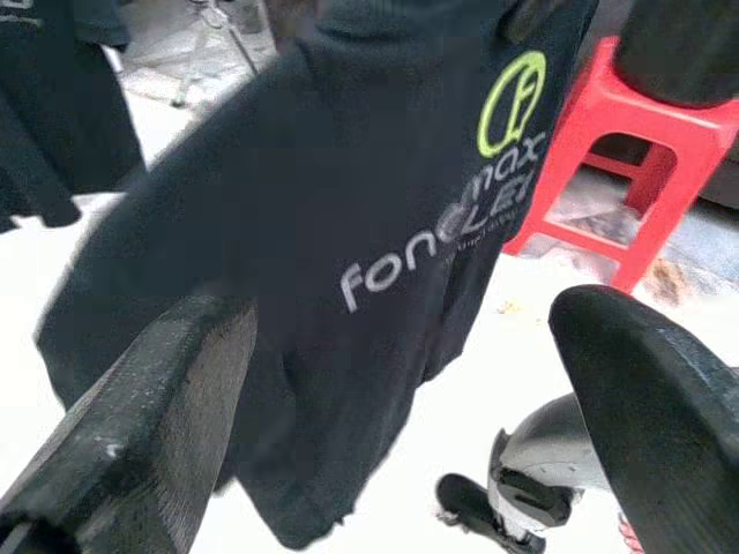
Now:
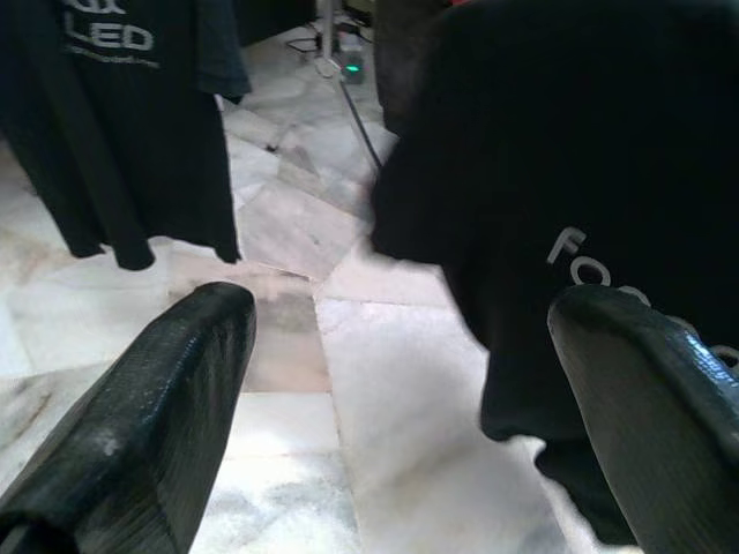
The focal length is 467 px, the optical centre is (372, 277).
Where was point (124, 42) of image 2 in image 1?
[3, 1]
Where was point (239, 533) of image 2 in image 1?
hidden
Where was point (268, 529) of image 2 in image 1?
hidden
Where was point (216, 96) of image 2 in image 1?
[106, 50]
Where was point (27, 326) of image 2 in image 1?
out of view
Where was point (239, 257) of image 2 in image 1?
hidden
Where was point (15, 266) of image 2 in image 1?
out of view
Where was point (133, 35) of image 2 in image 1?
out of view
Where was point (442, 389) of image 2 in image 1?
hidden
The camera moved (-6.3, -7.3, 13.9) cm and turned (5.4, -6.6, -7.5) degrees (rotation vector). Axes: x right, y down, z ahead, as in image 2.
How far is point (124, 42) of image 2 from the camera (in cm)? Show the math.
Match in image 1: (3, 1)
Lens distortion: small
Corrected for the turn = (3, 1) rotated by (-5.4, 6.6, 7.5) degrees = (129, 38)
Disparity in x = 129 - 124 = 5 px, too small to triangulate
Depth by eye ~ 57.3 cm
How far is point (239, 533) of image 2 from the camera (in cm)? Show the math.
Match in image 1: hidden, so can't triangulate
Depth by eye ~ 70.4 cm
